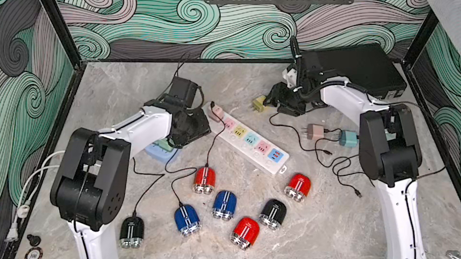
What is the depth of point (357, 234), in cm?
86.0
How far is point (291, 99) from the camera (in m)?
0.953
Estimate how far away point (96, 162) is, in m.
0.561
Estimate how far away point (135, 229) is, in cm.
83.7
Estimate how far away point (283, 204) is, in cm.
88.3
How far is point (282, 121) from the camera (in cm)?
106.1
